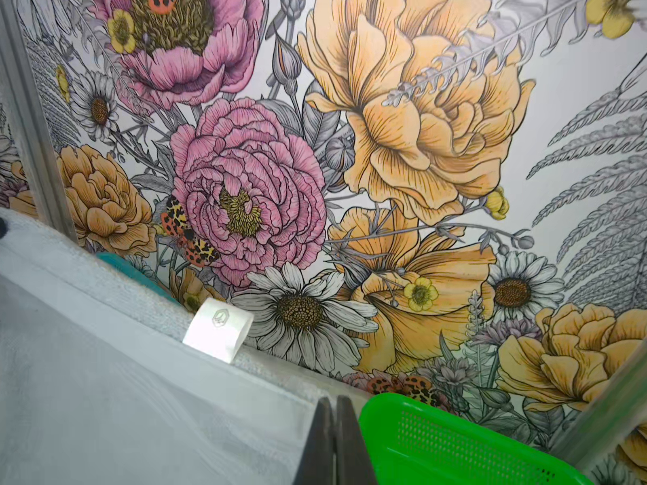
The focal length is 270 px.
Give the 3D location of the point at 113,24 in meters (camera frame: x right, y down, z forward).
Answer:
(-0.358, -0.349, 0.501)

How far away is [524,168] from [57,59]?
838mm

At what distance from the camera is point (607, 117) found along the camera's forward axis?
327 millimetres

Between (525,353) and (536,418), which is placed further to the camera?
(536,418)

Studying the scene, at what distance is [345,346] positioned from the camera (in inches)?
22.63

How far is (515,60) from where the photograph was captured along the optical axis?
341 millimetres

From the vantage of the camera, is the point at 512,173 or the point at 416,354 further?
the point at 416,354

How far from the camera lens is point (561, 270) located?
0.395 m

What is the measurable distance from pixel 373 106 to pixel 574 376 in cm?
53.8

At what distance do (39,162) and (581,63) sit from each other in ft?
3.229

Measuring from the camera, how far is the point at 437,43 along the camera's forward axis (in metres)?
0.363

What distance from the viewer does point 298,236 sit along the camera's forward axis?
1.722ft

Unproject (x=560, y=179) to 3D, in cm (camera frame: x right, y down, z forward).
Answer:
(32.4, -8.0, 36.2)

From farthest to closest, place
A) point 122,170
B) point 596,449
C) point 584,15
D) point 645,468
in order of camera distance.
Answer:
point 122,170 > point 596,449 > point 645,468 > point 584,15

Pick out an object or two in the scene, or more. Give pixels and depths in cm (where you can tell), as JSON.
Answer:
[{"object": "white tag", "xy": [219, 330]}, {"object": "green basket", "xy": [457, 441], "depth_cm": 43.3}]

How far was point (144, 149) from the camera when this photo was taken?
0.571m

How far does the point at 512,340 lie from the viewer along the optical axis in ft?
1.483

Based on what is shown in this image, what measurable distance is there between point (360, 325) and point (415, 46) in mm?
442
